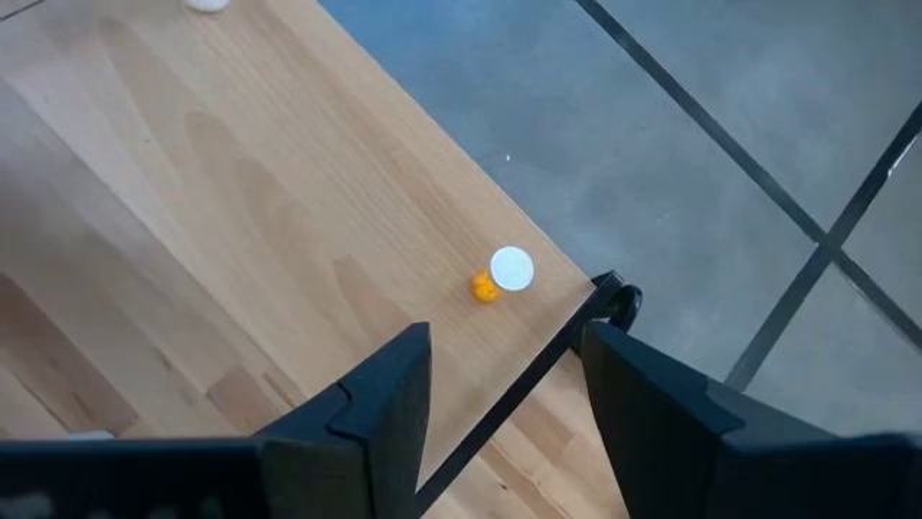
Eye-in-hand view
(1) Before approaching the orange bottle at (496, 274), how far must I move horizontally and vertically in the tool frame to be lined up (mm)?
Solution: right 4, down 46
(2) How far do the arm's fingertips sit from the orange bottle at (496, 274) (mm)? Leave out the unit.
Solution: 161
